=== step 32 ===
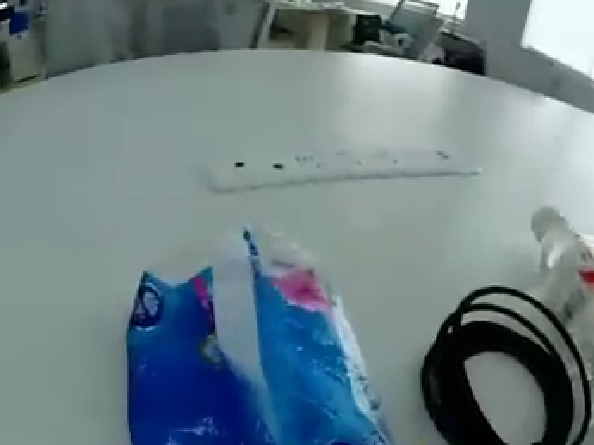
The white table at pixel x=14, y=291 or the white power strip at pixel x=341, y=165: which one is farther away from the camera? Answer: white power strip
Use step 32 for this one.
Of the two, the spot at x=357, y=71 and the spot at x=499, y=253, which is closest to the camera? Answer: spot at x=499, y=253
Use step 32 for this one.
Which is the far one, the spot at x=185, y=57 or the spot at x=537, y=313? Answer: spot at x=185, y=57
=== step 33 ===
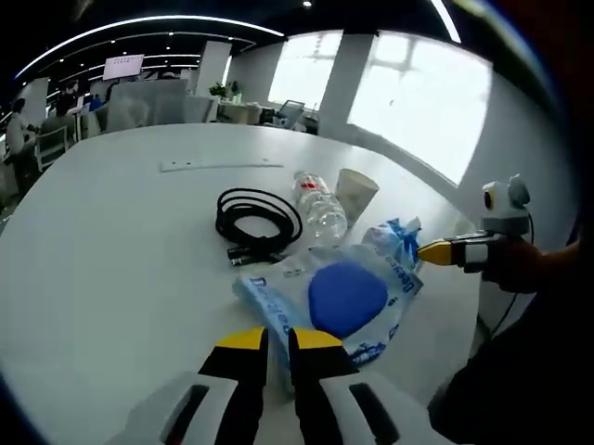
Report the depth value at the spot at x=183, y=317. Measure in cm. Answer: 14.6
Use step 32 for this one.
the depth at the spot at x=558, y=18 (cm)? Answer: 177.5
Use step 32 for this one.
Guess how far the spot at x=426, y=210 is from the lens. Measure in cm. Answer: 28.4
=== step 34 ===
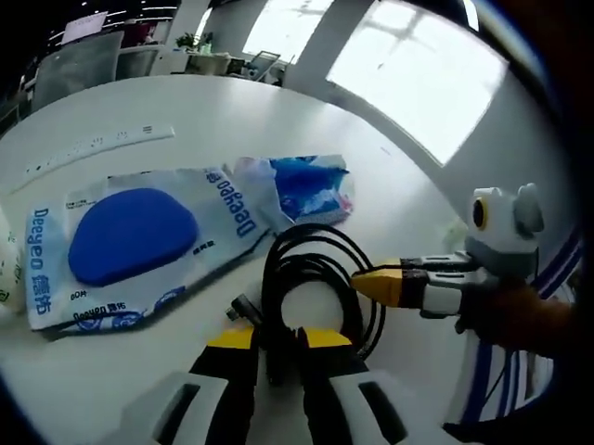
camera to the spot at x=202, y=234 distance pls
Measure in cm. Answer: 14.5
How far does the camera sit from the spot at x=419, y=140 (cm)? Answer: 149.7
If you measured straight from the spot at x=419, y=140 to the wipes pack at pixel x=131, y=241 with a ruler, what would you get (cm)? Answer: 221.2
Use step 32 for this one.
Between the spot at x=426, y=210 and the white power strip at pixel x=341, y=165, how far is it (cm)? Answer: 8.9
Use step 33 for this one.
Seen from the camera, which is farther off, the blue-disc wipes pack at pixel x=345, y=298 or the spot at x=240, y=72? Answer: spot at x=240, y=72
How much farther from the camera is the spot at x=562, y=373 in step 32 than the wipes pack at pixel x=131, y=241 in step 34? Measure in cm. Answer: 5.0
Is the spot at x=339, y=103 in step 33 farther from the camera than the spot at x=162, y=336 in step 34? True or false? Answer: True.
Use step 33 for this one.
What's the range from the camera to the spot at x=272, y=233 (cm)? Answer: 25.7
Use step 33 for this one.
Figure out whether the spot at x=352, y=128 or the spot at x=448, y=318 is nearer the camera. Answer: spot at x=448, y=318
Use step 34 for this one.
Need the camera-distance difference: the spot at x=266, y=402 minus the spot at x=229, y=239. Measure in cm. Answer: -5.8
